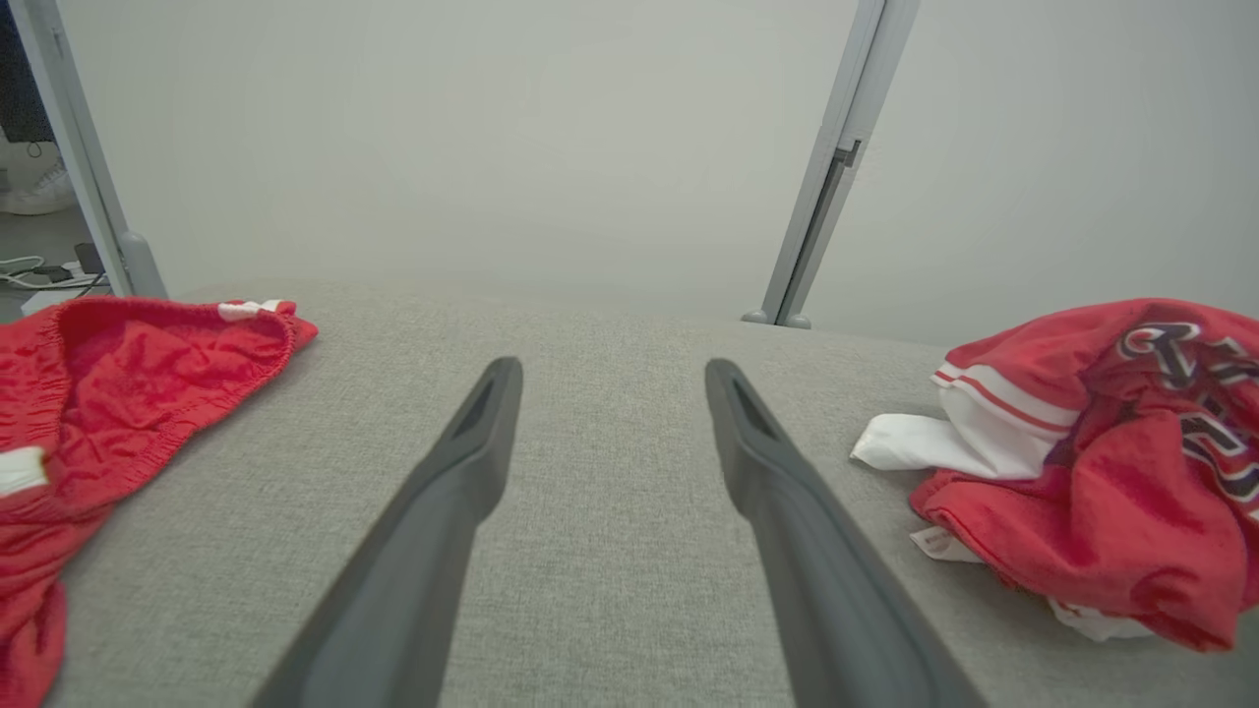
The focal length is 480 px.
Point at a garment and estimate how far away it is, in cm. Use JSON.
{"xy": [1101, 463], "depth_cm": 18.9}
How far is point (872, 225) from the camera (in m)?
0.669
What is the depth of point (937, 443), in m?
0.253
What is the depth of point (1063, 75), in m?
0.560
